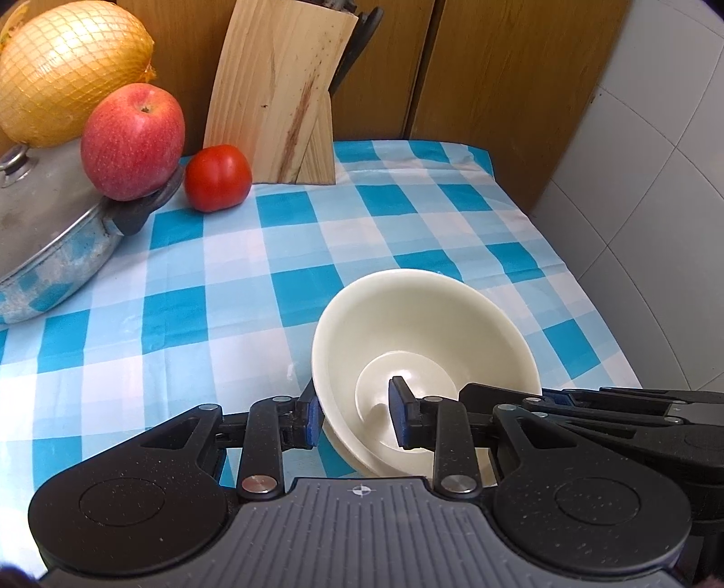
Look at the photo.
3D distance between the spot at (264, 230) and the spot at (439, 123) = 31.3 cm
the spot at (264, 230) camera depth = 30.0 cm
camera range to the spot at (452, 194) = 39.2 cm
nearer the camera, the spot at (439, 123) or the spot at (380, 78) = the spot at (380, 78)
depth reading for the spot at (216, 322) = 23.5 cm
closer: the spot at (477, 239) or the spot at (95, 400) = the spot at (95, 400)
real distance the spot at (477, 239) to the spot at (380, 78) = 23.9 cm
